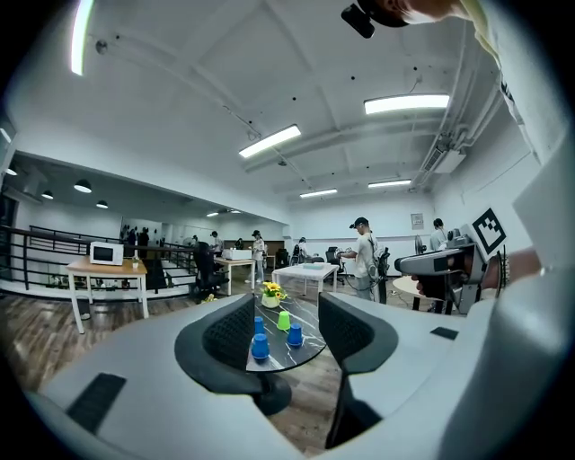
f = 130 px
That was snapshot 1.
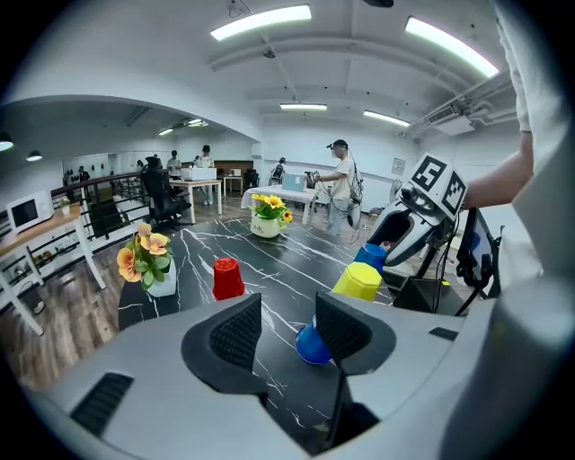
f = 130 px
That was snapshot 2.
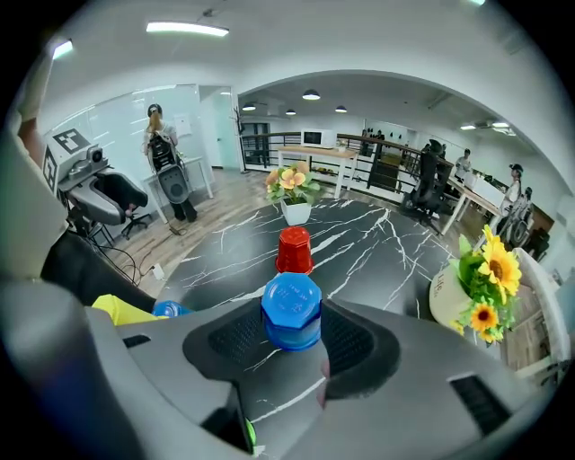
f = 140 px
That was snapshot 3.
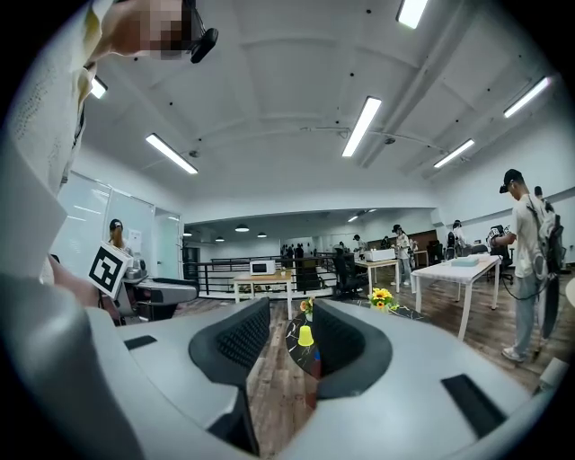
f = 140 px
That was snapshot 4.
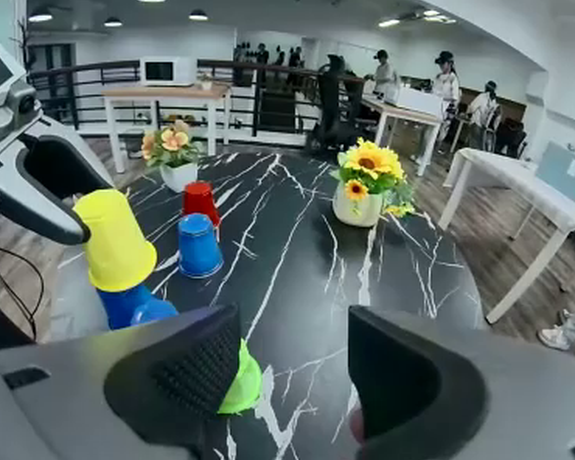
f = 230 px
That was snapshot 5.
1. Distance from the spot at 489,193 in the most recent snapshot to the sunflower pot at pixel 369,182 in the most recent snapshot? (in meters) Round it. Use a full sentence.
The straight-line distance between the sunflower pot at pixel 369,182 in the most recent snapshot and the spot at 489,193 in the most recent snapshot is 3.6 m.
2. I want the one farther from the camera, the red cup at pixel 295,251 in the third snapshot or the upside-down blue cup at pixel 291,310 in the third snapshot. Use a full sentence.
Depth comparison of the red cup at pixel 295,251 in the third snapshot and the upside-down blue cup at pixel 291,310 in the third snapshot: the farther is the red cup.
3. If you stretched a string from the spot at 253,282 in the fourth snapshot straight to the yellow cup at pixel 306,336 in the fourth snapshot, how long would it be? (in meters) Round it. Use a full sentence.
From the spot at 253,282 in the fourth snapshot to the yellow cup at pixel 306,336 in the fourth snapshot it is 1.8 m.
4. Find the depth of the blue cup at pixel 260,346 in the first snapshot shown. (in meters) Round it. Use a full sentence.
From where the picture was taken, the blue cup at pixel 260,346 in the first snapshot shown is about 0.4 m away.
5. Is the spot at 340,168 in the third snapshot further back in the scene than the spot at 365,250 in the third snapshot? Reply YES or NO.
YES
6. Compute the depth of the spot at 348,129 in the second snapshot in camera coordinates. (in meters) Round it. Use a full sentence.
In camera coordinates, the spot at 348,129 in the second snapshot has a depth of 3.8 m.
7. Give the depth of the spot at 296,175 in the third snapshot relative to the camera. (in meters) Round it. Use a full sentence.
From the lens, the spot at 296,175 in the third snapshot is about 0.3 m away.
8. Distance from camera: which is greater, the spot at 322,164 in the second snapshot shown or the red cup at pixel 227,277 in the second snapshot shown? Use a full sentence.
Checking the spot at 322,164 in the second snapshot shown against the red cup at pixel 227,277 in the second snapshot shown, the farther from the camera turns out to be the spot at 322,164 in the second snapshot shown.
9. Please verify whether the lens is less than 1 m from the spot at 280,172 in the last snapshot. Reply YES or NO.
YES
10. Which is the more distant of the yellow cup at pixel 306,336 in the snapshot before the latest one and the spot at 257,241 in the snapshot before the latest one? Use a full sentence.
Between the yellow cup at pixel 306,336 in the snapshot before the latest one and the spot at 257,241 in the snapshot before the latest one, the object deeper in the scene is the spot at 257,241 in the snapshot before the latest one.
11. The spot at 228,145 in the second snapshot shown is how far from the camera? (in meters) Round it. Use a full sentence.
Relative to the camera, the spot at 228,145 in the second snapshot shown sits at a depth of 4.7 m.
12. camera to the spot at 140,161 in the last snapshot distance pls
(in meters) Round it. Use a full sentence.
In camera coordinates, the spot at 140,161 in the last snapshot has a depth of 2.3 m.
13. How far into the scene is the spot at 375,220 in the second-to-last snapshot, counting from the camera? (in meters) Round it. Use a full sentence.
Seen from the camera, the spot at 375,220 in the second-to-last snapshot lies at a depth of 5.1 m.
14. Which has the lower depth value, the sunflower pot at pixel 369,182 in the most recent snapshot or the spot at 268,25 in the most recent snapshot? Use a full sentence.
When the sunflower pot at pixel 369,182 in the most recent snapshot and the spot at 268,25 in the most recent snapshot are compared by distance to the camera, the closer is the sunflower pot at pixel 369,182 in the most recent snapshot.
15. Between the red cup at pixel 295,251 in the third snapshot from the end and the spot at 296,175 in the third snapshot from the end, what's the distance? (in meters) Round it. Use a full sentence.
The spot at 296,175 in the third snapshot from the end lies at a distance from the red cup at pixel 295,251 in the third snapshot from the end of about 0.2 m.
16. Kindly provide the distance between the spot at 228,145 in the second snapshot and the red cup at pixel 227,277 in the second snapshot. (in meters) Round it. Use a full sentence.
A string stretched from the spot at 228,145 in the second snapshot to the red cup at pixel 227,277 in the second snapshot would measure 6.0 m.
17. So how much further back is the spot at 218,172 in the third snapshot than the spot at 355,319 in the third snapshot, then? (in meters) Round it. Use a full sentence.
The distance from the camera to the spot at 218,172 in the third snapshot exceeds that to the spot at 355,319 in the third snapshot by 3.7 m.
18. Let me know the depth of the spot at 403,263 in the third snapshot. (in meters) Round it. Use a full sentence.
The distance between the camera and the spot at 403,263 in the third snapshot comes out to 0.3 m.
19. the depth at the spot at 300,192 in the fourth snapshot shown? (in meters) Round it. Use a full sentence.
The spot at 300,192 in the fourth snapshot shown lies at roughly 3.5 m from the camera.
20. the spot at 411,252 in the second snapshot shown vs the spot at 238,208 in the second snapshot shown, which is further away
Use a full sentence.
Depth comparison of the spot at 411,252 in the second snapshot shown and the spot at 238,208 in the second snapshot shown: the farther is the spot at 238,208 in the second snapshot shown.
